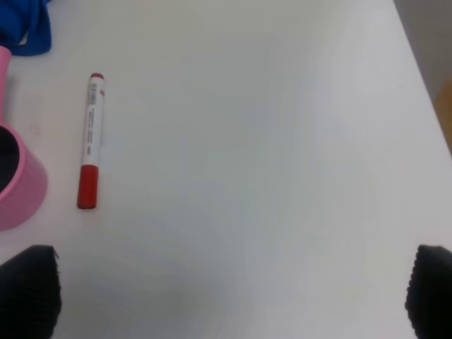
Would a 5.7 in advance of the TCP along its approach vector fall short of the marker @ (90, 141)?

Yes.

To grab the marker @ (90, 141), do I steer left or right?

Left.

